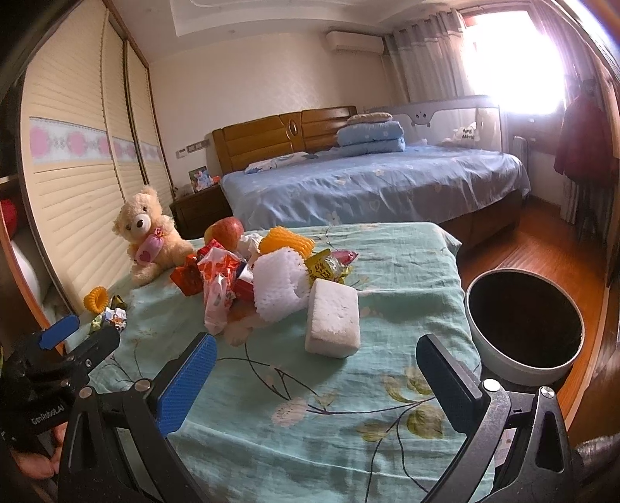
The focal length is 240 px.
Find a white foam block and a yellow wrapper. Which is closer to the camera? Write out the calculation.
White foam block: pixel (332, 323), depth ~ 21.6 cm
Yellow wrapper: pixel (324, 267), depth ~ 28.4 cm
Compare the depths: 21.6 < 28.4
Answer: white foam block
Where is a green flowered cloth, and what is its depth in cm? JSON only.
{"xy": [388, 271], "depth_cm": 33.2}
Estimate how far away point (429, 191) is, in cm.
77.0
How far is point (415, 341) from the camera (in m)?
0.217
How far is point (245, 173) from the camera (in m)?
2.018
